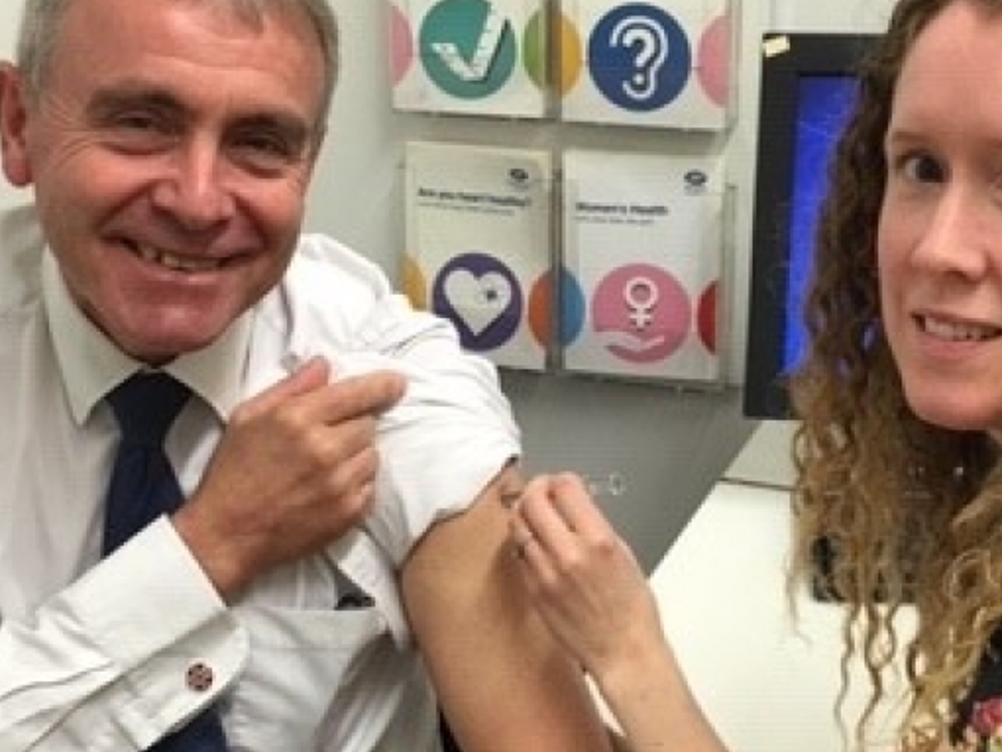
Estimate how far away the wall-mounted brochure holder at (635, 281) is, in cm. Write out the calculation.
Edge pixels: (648, 153), (648, 381)
Real size ~ 27.5 cm
Size in pixels = 381 - 153 = 228 px
Focal length ~ 1800 px
Distance from the camera = focal length * real size / size in pixels = 1800 * 27.5 / 228 = 217.1 cm
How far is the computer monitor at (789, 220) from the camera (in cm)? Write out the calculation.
Edge pixels: (820, 32), (784, 419)
Real size ~ 39.3 cm
Size in pixels = sqrt((820 - 784)**2 + (419 - 32)**2) = 389 px
Distance from the camera = focal length * real size / size in pixels = 1800 * 39.3 / 389 = 181.9 cm
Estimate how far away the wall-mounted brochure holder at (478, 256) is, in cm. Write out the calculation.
Edge pixels: (500, 146), (500, 367)
Real size ~ 27.7 cm
Size in pixels = 367 - 146 = 221 px
Distance from the camera = focal length * real size / size in pixels = 1800 * 27.7 / 221 = 225.6 cm
